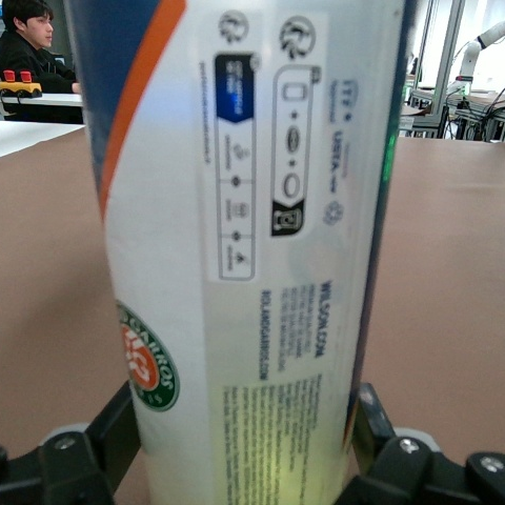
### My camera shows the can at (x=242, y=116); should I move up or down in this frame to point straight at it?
Up.

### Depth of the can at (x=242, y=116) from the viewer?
2.6 inches.

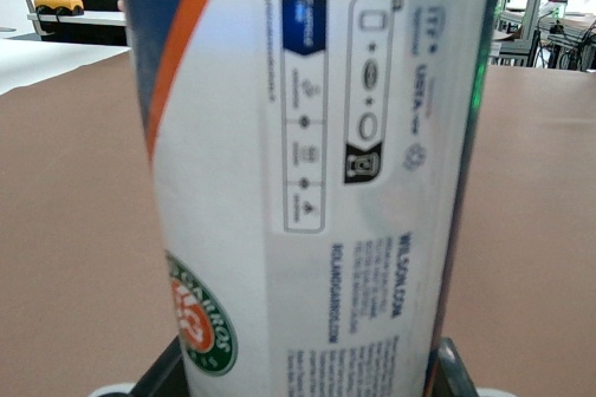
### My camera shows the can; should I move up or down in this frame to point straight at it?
Up.

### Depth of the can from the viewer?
2.6 inches.

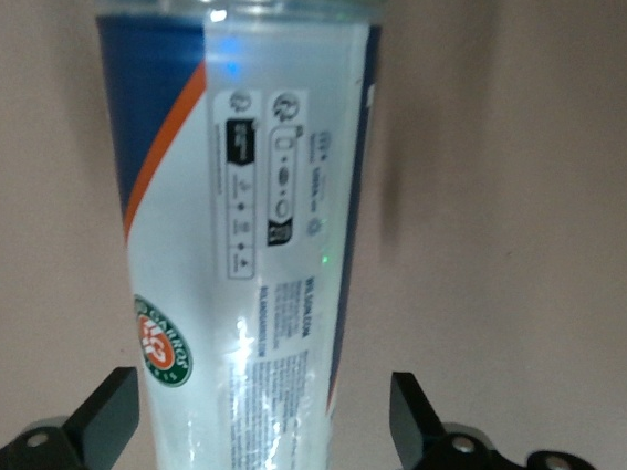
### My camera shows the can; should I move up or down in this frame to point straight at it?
Up.

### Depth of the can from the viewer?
3.4 inches.

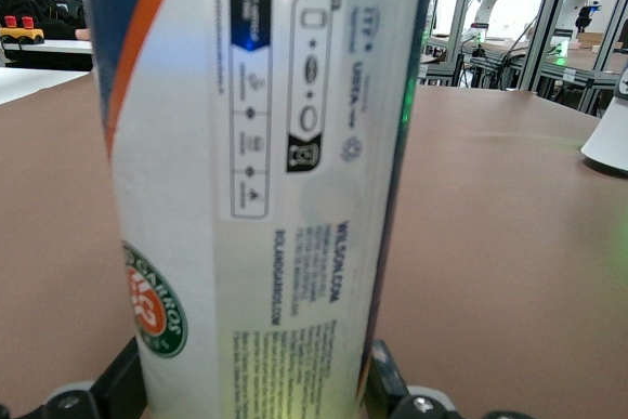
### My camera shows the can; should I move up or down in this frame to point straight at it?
Up.

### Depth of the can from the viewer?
2.6 inches.

